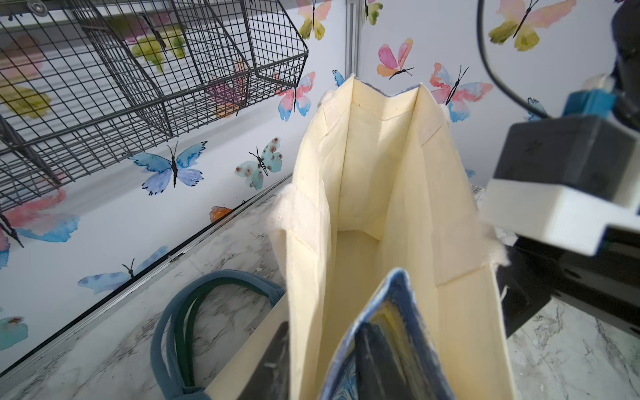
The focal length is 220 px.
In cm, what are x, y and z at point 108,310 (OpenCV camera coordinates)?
(-38.4, 17.8, 40.0)

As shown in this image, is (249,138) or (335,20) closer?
(249,138)

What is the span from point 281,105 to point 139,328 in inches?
20.14

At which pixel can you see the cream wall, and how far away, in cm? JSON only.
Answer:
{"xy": [367, 172], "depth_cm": 31.0}

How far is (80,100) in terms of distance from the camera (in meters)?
0.300

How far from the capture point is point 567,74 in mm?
432

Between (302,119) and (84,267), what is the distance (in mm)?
545

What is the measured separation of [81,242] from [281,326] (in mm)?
480

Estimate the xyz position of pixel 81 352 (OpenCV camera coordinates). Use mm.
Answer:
(-383, 220, 354)

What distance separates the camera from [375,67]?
0.650 m

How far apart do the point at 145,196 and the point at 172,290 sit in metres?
0.174

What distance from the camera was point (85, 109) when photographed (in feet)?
1.000

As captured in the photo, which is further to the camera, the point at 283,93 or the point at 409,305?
the point at 283,93

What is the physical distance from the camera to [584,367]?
32.4cm

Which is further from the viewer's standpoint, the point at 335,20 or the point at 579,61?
the point at 335,20

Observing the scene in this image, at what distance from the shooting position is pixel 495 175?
0.317 ft

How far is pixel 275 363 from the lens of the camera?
0.068 m

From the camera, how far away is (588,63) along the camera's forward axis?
16.15 inches
